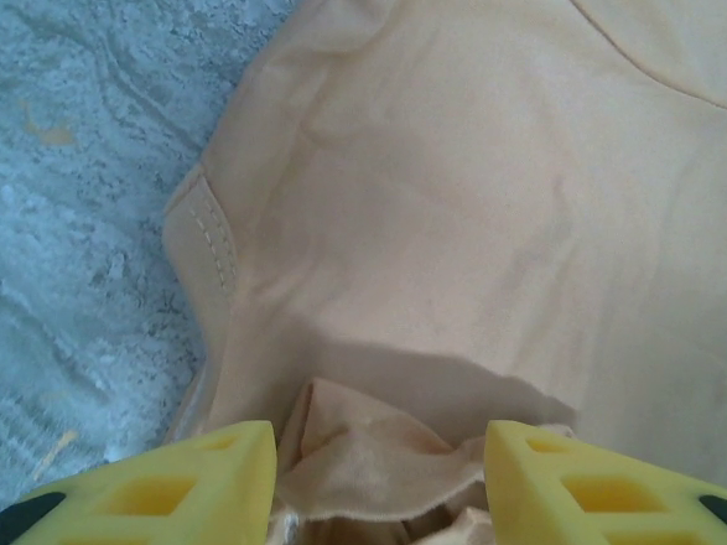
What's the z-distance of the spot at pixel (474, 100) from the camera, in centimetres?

It's roughly 14.2 centimetres from the lens.

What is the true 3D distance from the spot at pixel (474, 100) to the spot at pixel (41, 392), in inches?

They're about 5.2 inches apart.

